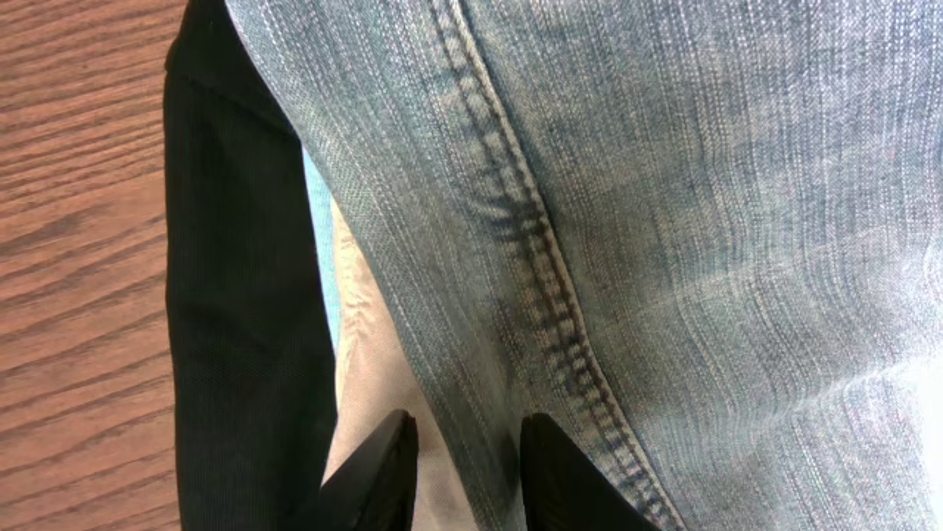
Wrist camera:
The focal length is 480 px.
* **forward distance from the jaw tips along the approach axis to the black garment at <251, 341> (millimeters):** 48
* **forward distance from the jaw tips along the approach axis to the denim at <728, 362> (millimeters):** 21
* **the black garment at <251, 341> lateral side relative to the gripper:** left
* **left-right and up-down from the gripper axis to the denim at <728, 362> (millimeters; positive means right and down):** (+62, -3)
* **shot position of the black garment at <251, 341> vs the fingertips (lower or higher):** higher
